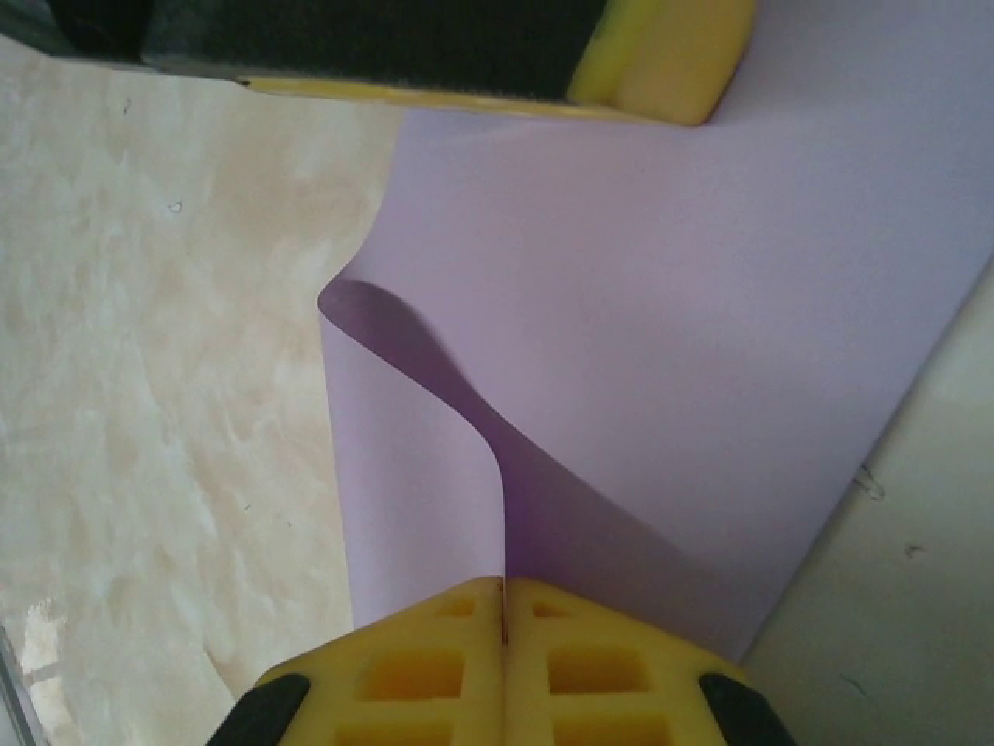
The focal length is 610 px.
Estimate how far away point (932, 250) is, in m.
0.070
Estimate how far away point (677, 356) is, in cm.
8.5
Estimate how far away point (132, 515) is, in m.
0.177
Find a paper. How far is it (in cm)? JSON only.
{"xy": [654, 334], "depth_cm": 8.8}
